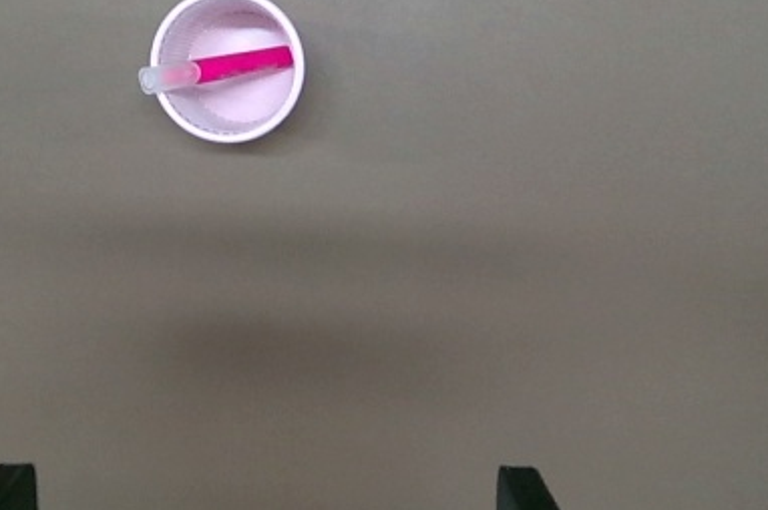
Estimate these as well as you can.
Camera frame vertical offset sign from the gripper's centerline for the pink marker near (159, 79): Up.
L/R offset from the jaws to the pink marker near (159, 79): 8 cm left.
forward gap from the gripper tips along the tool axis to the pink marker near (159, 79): 29 cm.
